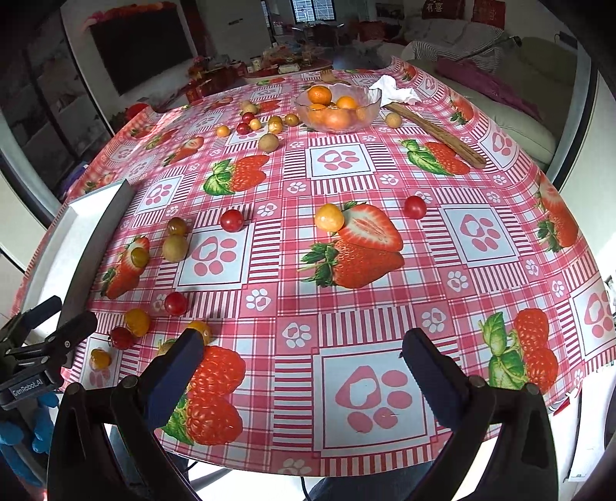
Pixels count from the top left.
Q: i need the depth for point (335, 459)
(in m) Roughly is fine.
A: Around 0.10 metres
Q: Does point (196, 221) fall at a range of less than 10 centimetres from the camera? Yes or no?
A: No
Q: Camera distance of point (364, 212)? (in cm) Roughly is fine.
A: Around 20 centimetres
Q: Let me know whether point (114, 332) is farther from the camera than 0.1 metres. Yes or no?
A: Yes
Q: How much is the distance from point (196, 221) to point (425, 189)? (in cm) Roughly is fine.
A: Around 24 centimetres
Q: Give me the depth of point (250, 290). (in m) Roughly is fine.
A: Around 0.18 metres
